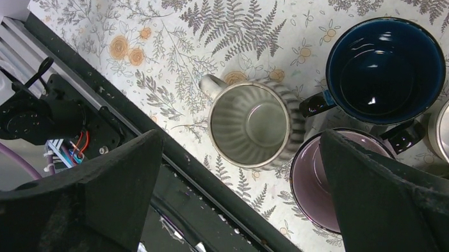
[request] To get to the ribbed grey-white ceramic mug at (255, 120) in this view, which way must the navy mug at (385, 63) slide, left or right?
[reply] Left.
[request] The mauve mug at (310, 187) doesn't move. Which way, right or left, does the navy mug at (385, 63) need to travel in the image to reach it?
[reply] Left.
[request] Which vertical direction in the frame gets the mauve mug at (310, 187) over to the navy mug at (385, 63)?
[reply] Up.
